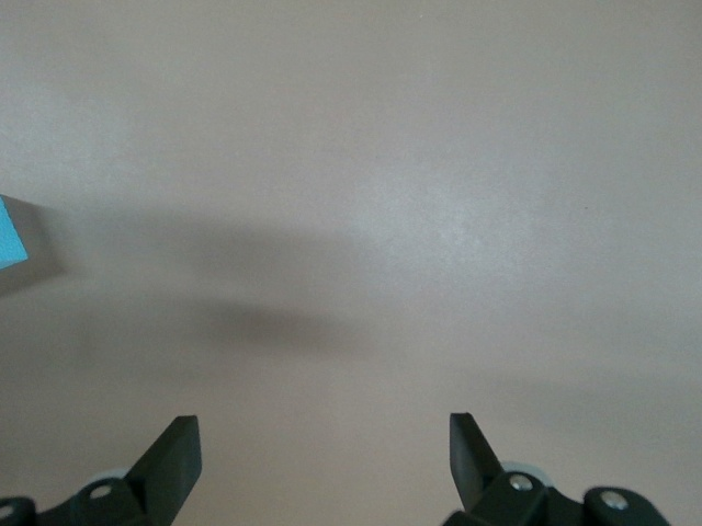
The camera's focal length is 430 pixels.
[request] Which way is the light blue block seen at (13, 252) from the gripper, left or right?
[reply] left
[request] how far forward must the claw go to be level with the light blue block seen at (13, 252)
I need it in mm. Number only.
[reply] 187
[request] What's the image-vertical offset of the light blue block seen at (13, 252) from the gripper's line in the wrist camera? I need it in mm. Number only. Count down as positive.
[reply] -49
